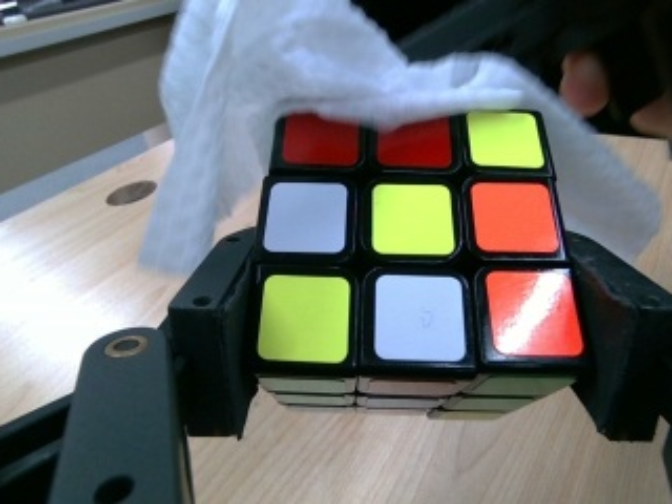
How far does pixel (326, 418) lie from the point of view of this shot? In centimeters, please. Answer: approx. 21.0 centimeters
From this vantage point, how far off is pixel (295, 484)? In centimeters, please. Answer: approx. 18.7 centimeters
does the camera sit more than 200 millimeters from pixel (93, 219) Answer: yes
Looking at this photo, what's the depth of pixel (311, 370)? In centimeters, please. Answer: approx. 7.6 centimeters
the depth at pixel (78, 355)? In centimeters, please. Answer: approx. 27.2 centimeters
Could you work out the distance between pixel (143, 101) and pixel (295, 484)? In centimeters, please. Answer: approx. 176.6 centimeters
